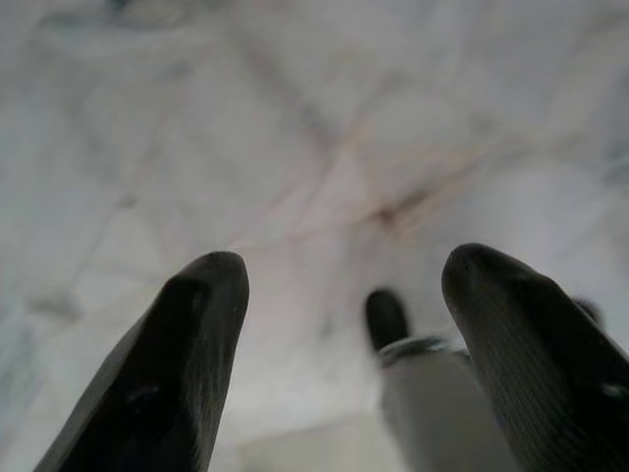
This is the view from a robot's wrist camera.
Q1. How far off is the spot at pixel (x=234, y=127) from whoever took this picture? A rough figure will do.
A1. 76 cm

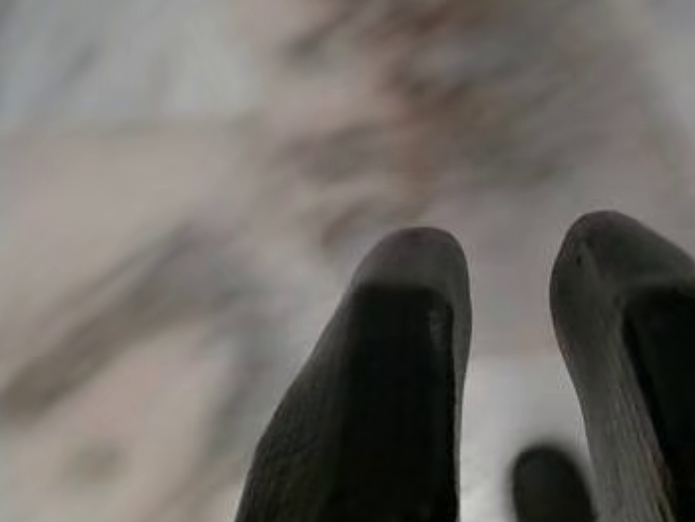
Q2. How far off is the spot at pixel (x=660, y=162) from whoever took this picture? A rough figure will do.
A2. 62 cm

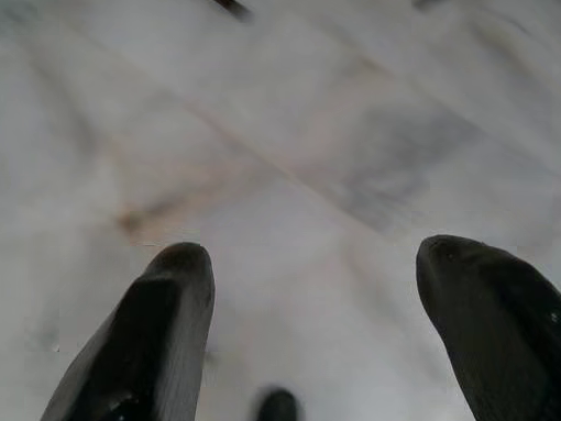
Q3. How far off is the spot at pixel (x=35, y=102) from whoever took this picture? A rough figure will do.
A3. 81 cm

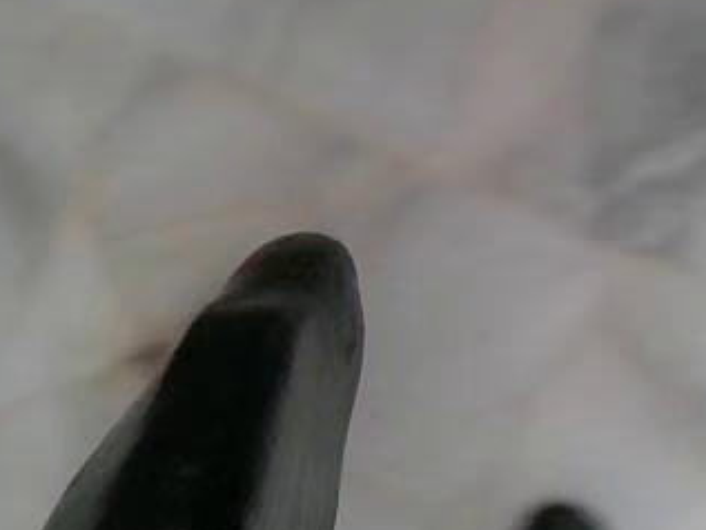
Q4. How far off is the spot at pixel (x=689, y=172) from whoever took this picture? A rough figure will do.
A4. 62 cm

